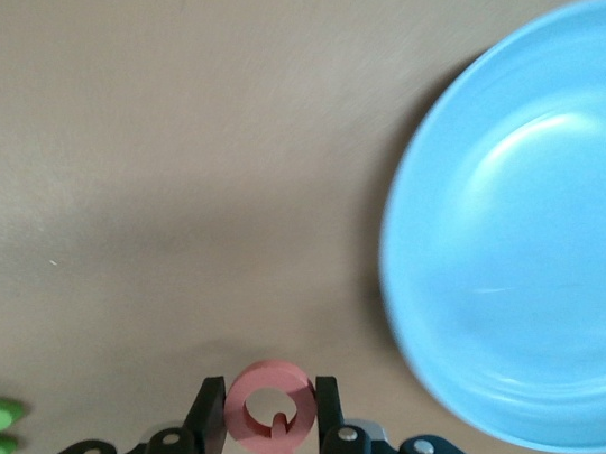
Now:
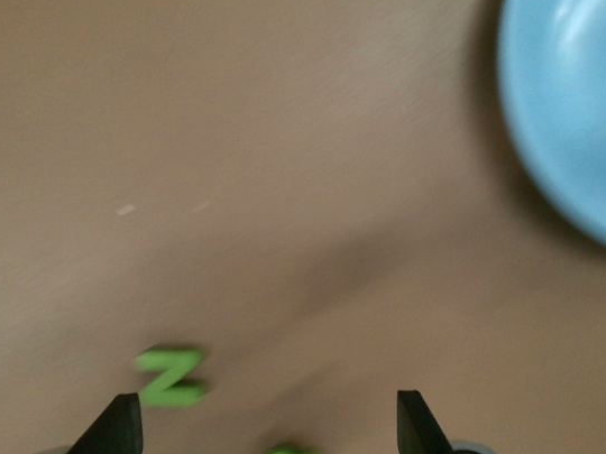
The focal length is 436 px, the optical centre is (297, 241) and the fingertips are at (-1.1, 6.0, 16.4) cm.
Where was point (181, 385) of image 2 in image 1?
out of view
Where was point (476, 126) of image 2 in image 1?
[354, 255]
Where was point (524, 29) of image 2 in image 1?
[418, 181]
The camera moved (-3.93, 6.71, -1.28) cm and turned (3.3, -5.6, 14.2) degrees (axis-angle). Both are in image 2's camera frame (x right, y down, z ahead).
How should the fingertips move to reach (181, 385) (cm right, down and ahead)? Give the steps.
In image 1: out of view, so can't triangulate
Estimated depth ≈ 23.9 cm
Right of the camera = (x - centre x) · depth / focal length = (181 - 297) · 23.9 / 436 = -6.4 cm
Down from the camera = (y - centre y) · depth / focal length = (385 - 241) · 23.9 / 436 = 7.9 cm
From the fingertips = (right, down, depth) - fingertips = (-6.4, 7.9, 23.9) - (-1.1, 6.0, 16.4) = (-5.3, 1.9, 7.5) cm
Would closing now pinch that exact spot? no
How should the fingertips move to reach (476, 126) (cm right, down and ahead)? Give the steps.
In image 1: (354, 255)
Lens distortion: small
Without the rotation = (354, 255) rotated by (-3.3, 5.6, -14.2) degrees = (403, 260)
Parallax in y = 260 - 126 = 134 px
Pixels from centre = 260 - 241 = 19 px
Depth = (focal length · move down - pixels from centre · move ahead) / parallax = (436 · 6.71 - 19 · (-1.28)) / 134 = (2925.56 - (-24.32)) / 134 = 2949.88 / 134 = 22.0 cm
Right of the camera = (x - centre x) · depth / focal length = (476 - 297) · 22.0 / 436 = 9.0 cm
Down from the camera = (y - centre y) · depth / focal length = (126 - 241) · 22.0 / 436 = -5.8 cm
From the fingertips = (right, down, depth) - fingertips = (9.0, -5.8, 22.0) - (-1.1, 6.0, 16.4) = (10.1, -11.8, 5.6) cm
Would closing now pinch that exact spot? no
